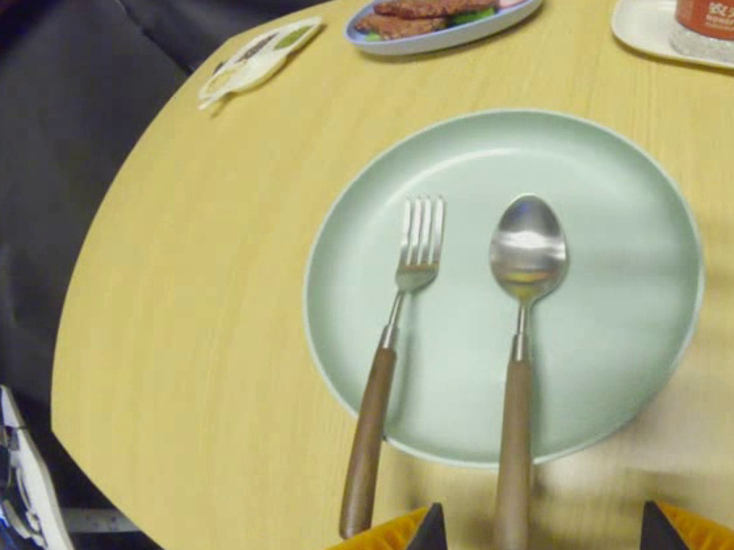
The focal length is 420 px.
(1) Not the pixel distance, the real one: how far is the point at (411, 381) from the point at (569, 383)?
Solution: 8.0 cm
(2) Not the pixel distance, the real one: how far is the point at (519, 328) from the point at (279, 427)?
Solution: 16.5 cm
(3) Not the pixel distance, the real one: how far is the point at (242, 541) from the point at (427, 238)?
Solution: 26.8 cm
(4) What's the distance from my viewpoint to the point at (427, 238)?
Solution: 23.8 cm
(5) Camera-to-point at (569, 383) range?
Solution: 16.9 cm
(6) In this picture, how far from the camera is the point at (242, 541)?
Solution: 23.5 cm
